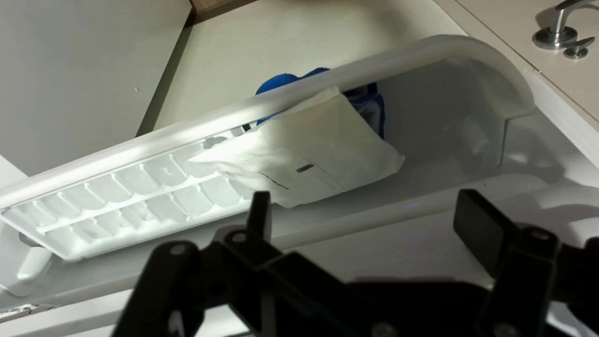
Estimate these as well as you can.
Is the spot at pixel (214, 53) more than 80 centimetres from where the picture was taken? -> yes
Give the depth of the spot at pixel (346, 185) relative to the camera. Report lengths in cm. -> 33.2
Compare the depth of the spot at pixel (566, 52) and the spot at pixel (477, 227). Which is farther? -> spot at pixel (566, 52)
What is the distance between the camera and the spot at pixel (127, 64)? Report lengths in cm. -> 84.1
